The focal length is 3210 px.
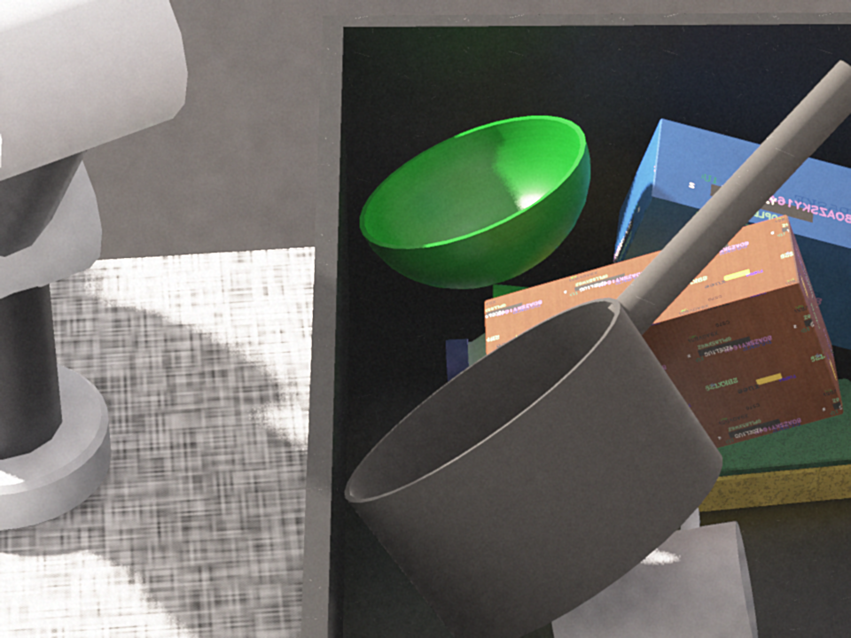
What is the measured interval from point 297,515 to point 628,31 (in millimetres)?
350

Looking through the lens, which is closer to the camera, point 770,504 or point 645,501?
point 645,501

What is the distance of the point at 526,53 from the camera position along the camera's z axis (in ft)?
6.324

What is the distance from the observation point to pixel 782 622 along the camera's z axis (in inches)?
71.68

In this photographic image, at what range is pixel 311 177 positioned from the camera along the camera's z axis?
246.2 cm

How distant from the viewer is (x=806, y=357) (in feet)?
5.579

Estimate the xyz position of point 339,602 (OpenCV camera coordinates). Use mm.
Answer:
(-47, 154, 1746)

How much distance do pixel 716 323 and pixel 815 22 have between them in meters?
0.302

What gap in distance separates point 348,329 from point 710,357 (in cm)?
38.0

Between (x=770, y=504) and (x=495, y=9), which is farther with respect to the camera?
(x=495, y=9)

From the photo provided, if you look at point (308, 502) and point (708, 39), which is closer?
point (308, 502)

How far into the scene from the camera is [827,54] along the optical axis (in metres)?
1.929

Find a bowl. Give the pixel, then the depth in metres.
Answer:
[478,198], 1.910 metres

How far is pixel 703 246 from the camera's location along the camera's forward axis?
1.615 meters

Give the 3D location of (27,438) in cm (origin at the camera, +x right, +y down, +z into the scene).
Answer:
(-23.4, 7.0, 188.3)

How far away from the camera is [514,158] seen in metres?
1.906

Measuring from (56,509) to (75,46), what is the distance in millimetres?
381

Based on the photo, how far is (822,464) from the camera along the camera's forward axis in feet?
6.180
